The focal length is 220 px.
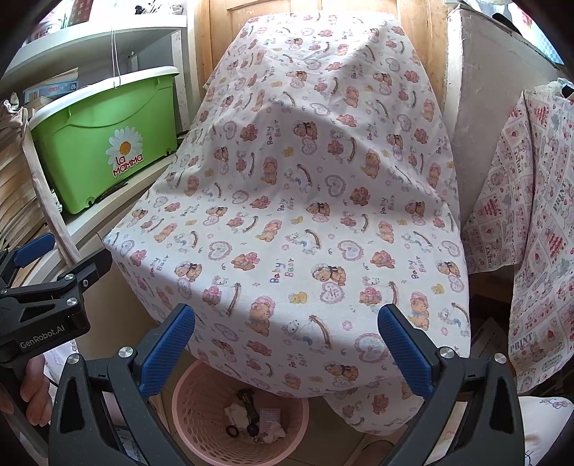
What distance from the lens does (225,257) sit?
10.36 inches

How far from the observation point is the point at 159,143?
1.657 ft

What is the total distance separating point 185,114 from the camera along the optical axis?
58.4cm

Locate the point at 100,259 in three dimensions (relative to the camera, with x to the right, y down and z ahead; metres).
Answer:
(-0.131, 0.013, 0.114)

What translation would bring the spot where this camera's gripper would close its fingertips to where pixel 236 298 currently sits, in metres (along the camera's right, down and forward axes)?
(-0.052, 0.021, 0.086)

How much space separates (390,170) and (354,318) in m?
0.224

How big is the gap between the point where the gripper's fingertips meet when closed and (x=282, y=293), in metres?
0.093

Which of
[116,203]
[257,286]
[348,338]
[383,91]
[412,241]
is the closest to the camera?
[348,338]

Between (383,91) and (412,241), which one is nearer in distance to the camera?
(412,241)

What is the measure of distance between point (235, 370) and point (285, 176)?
0.322 metres

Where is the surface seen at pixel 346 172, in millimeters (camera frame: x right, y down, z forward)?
(91, -107, 319)

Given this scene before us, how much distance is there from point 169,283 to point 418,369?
0.860 feet

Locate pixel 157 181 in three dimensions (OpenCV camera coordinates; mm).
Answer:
(-300, -139, 434)

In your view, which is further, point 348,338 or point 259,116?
point 259,116

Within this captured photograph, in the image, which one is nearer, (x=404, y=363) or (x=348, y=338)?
(x=404, y=363)

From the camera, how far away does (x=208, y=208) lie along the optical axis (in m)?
0.351

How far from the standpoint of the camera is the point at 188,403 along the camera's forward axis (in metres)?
0.303

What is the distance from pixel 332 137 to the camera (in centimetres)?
29.1

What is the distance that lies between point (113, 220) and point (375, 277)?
53.2 cm

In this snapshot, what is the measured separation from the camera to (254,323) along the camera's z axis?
8.11 inches

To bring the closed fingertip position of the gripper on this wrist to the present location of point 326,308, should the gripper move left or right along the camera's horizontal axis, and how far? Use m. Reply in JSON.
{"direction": "right", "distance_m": 0.037}

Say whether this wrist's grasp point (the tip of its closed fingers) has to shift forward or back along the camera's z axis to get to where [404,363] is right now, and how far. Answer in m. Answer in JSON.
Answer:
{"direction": "back", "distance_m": 0.057}

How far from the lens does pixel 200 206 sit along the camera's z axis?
0.360 meters

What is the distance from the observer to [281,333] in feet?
0.648

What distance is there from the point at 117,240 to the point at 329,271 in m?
0.343

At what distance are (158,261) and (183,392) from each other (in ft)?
0.841

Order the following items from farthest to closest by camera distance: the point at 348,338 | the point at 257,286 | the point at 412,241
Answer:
1. the point at 412,241
2. the point at 257,286
3. the point at 348,338
